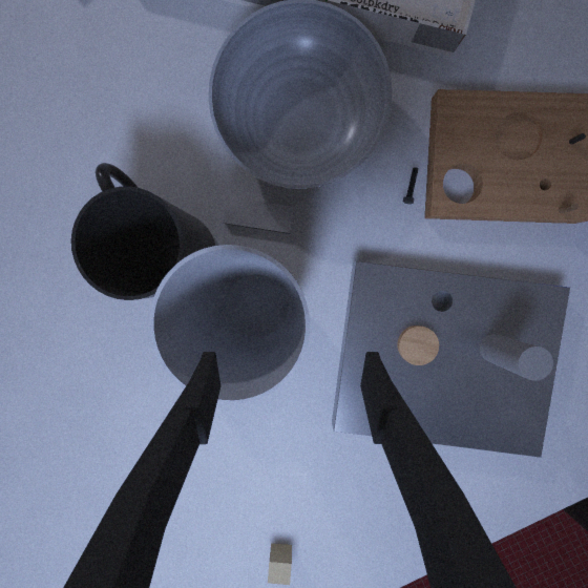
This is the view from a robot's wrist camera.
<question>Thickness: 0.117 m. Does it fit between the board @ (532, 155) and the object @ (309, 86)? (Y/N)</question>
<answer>N</answer>
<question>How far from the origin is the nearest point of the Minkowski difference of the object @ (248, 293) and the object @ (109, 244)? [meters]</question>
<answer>0.009</answer>
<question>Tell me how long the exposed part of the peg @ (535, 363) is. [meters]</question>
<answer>0.056</answer>
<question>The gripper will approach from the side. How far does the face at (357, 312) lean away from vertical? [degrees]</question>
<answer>90</answer>
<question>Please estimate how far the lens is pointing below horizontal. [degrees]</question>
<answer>87</answer>
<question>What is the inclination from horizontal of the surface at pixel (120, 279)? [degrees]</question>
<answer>90</answer>
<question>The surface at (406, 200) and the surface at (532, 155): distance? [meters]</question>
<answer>0.122</answer>
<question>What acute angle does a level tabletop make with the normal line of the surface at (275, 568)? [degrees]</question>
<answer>89</answer>
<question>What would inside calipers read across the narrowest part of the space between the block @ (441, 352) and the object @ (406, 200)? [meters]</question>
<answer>0.064</answer>
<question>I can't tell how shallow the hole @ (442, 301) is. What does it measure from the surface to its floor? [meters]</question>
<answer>0.017</answer>
